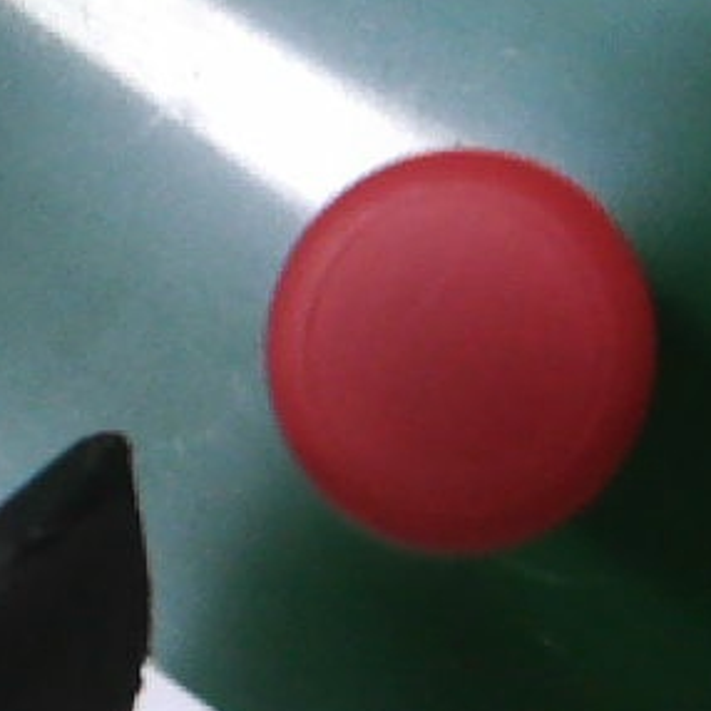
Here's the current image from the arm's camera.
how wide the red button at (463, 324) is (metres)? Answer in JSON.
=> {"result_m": 0.038}
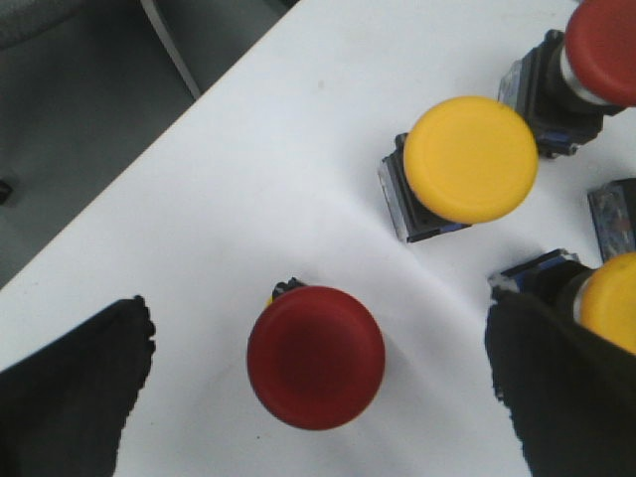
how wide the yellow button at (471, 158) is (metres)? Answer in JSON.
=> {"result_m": 0.038}
